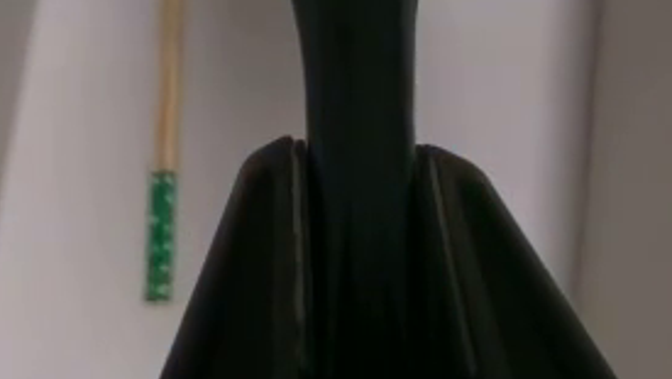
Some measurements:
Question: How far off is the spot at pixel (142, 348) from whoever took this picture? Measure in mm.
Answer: 434 millimeters

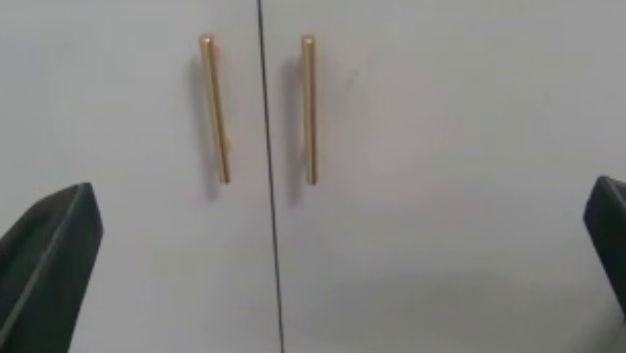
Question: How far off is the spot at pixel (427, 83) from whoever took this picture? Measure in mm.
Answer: 589 millimeters

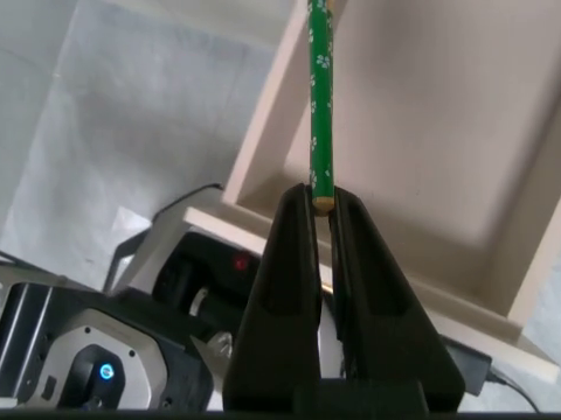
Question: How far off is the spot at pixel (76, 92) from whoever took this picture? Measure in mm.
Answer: 1141 millimeters

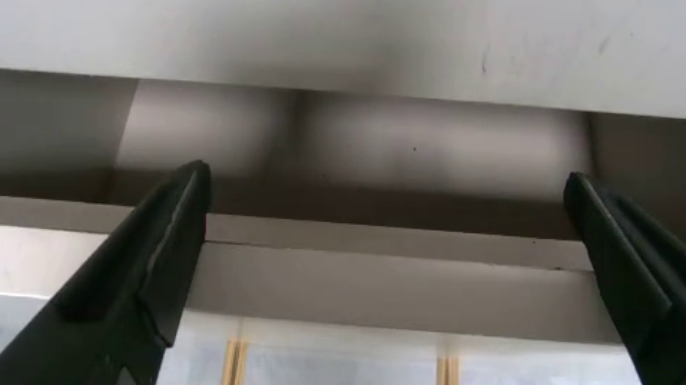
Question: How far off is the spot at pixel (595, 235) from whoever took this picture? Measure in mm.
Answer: 108 millimeters

